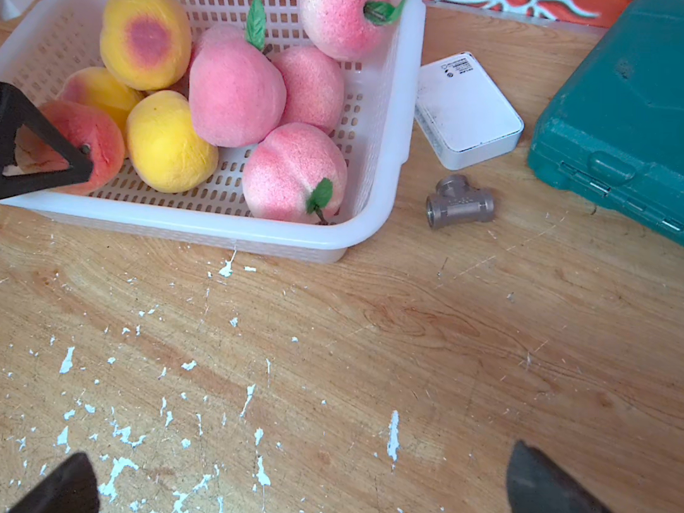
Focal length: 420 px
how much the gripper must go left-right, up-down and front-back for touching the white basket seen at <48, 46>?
left by 247 mm, up by 54 mm, forward by 372 mm
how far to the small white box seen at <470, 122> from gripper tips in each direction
right by 141 mm, up by 2 mm, forward by 305 mm
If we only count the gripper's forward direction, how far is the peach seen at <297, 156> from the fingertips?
231 mm
